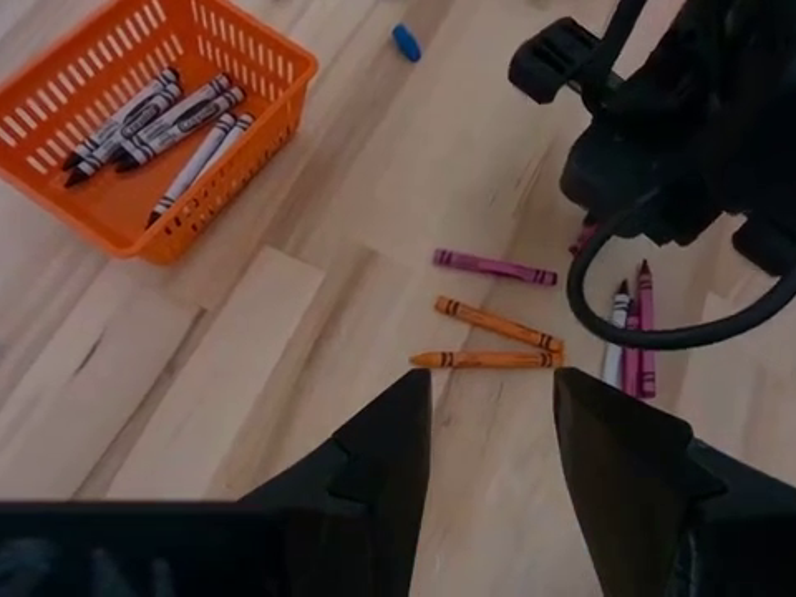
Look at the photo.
Which direction along the image's vertical axis must the gripper shift to point at the orange tray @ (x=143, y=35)? Answer: Up
Is 0.6 m more than the distance from the fingertips to the magenta crayon @ (x=456, y=259)? Answer: Yes
How deep is the orange crayon @ (x=478, y=317) relative to the fingertips, in the gripper's pointing direction, in metres? Roughly is fine. Answer: 0.21 m
Relative to my gripper, is the orange tray on the left or the right? Answer: Left
How far ahead along the tool axis is the orange tray from the TCP, in metres? Roughly is fine. Answer: 0.25 m
